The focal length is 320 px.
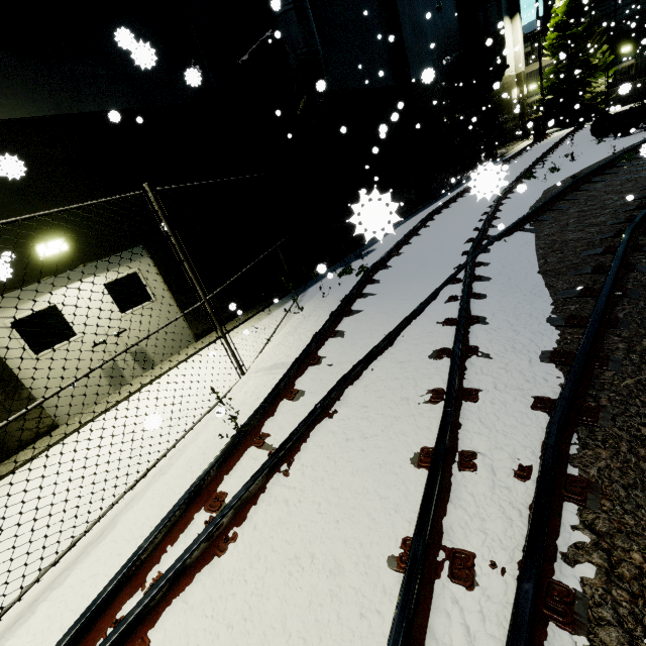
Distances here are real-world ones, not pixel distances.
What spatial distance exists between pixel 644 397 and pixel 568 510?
132 cm

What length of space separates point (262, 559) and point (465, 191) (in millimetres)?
14891

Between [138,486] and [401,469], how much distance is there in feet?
10.5

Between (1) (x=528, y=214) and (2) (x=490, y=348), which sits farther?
(1) (x=528, y=214)

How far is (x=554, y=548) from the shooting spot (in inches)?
73.8

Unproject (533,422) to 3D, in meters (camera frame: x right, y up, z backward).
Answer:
(1.74, -0.82, -2.66)

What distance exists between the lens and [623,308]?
363 cm

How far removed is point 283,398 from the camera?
4078 millimetres

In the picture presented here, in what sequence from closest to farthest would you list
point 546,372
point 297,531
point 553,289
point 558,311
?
point 297,531 → point 546,372 → point 558,311 → point 553,289

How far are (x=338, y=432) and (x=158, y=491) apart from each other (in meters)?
2.04

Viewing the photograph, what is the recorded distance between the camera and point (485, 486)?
228cm

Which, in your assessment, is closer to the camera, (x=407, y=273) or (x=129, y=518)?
(x=129, y=518)

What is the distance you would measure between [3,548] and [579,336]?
686 centimetres

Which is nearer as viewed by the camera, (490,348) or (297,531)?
(297,531)

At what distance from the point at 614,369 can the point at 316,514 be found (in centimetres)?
290

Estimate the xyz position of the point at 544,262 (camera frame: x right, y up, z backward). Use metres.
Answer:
(3.67, 1.00, -5.36)

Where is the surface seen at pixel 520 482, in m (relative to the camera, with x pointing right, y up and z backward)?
(1.38, -1.12, -2.26)

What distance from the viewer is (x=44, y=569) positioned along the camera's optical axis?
305cm

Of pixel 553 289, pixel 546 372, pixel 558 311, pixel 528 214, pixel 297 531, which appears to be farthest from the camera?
pixel 528 214

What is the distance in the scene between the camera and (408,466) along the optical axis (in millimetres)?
2633

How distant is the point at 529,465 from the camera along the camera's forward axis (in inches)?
92.0

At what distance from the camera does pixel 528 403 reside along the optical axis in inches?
112

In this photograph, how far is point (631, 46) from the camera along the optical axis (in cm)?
2419
